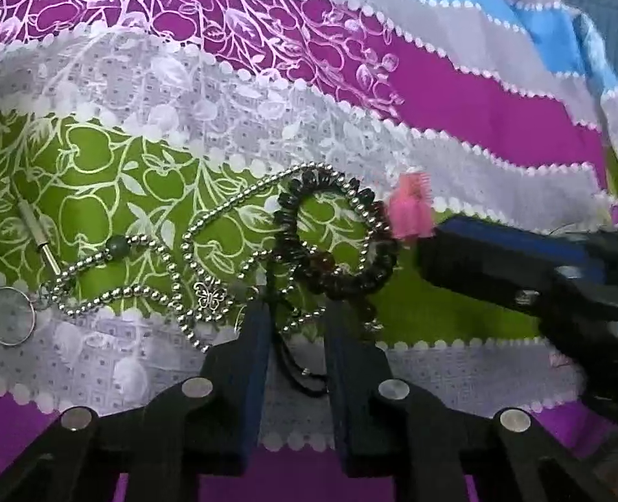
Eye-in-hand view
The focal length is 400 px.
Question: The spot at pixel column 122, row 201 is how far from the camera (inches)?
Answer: 4.7 in.

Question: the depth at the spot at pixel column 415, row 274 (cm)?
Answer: 16.9 cm.

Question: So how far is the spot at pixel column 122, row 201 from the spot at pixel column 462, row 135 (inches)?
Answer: 7.2 in.

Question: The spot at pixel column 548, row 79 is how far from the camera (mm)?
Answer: 256 mm.

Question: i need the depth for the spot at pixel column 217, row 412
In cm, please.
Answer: 7.8 cm.

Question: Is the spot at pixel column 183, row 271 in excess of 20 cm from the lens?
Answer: No.

